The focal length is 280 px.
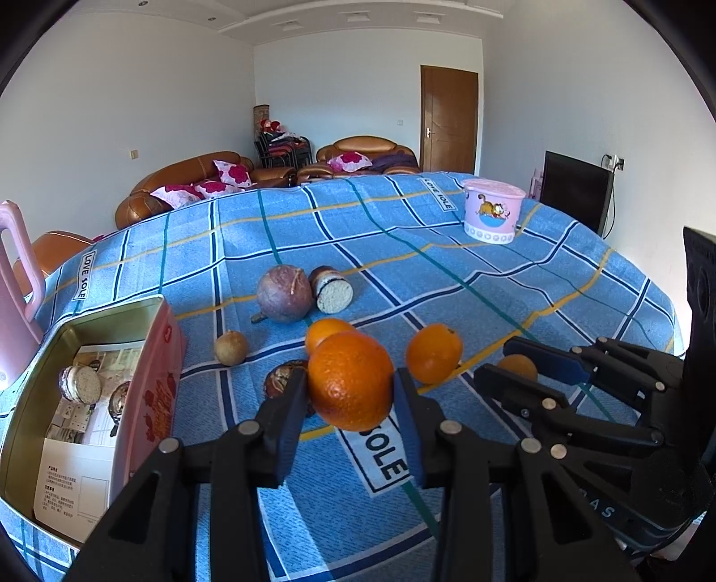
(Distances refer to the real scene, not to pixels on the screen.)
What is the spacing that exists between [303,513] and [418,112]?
443.7 cm

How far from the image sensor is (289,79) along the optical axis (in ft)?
10.124

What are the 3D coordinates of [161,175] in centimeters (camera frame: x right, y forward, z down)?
(-177.9, 190.9, -123.0)

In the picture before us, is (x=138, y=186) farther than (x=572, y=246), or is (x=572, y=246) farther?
(x=138, y=186)

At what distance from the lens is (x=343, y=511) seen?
106 mm

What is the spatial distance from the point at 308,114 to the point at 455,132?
2.259 m

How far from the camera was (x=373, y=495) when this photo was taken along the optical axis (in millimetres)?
114

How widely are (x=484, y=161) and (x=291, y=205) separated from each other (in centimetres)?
420.5

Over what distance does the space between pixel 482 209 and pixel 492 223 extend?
0.026 meters

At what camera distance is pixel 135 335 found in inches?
7.77

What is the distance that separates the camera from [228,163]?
259.8cm

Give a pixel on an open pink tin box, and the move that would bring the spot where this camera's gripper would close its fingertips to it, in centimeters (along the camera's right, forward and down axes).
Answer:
(148, 372), offset (-12.5, 0.2, 0.6)

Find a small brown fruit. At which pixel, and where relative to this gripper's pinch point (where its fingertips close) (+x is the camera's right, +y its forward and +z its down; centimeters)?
(231, 347), offset (-8.4, 4.8, -0.6)

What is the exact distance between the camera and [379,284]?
268mm

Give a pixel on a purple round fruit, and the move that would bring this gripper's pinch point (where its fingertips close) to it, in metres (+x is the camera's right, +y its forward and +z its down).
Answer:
(283,293), offset (-0.049, 0.070, -0.044)

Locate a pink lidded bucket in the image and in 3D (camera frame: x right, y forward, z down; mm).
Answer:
(492, 217), at (206, 342, -128)

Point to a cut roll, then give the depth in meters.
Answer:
(334, 296), 0.229 meters

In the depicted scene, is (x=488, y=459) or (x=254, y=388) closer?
(x=488, y=459)

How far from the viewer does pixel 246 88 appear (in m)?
2.998

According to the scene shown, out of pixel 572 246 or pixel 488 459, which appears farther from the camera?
pixel 572 246

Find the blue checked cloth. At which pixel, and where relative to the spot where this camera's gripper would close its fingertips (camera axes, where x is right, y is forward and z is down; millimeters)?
[448, 287], offset (98, 131, -54)

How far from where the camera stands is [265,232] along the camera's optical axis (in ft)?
1.134

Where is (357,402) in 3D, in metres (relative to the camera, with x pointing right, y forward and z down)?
(0.003, 0.106, 0.039)
